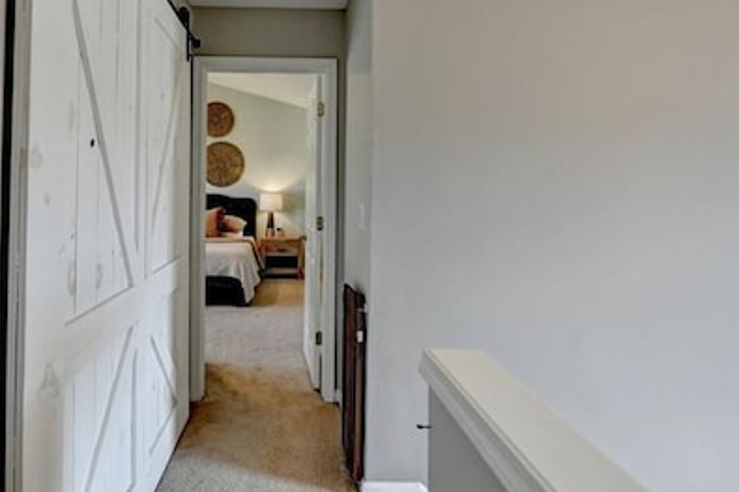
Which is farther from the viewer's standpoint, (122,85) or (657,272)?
(657,272)

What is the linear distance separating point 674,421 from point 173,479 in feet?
6.98

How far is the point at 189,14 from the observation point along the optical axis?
108 inches

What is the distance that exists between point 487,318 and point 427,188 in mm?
589

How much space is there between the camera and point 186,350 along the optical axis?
2846 mm

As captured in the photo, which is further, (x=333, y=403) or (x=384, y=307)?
(x=333, y=403)

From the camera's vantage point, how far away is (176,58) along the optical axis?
7.80ft

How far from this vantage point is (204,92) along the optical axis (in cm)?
290

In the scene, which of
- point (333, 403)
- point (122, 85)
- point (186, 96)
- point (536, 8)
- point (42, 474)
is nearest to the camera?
point (42, 474)

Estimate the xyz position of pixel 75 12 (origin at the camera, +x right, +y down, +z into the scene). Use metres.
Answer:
(-0.75, -0.59, 1.22)

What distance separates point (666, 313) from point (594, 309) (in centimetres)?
31

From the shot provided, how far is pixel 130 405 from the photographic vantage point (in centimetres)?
187

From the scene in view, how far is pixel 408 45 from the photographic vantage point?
2.09 meters

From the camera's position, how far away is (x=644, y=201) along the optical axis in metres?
2.29

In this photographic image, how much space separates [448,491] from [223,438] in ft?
5.98

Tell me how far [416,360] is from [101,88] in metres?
1.54

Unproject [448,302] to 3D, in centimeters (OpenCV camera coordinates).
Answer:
(31, 22, 221)

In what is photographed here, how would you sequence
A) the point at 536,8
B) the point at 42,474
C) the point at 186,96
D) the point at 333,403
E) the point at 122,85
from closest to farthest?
the point at 42,474
the point at 122,85
the point at 536,8
the point at 186,96
the point at 333,403

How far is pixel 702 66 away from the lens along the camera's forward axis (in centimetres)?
227

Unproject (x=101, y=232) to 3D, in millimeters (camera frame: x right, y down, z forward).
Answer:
(-799, -41, 1497)

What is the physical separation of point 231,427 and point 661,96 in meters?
2.58

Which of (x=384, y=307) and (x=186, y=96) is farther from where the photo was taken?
(x=186, y=96)

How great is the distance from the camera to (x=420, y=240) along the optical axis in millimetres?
2177
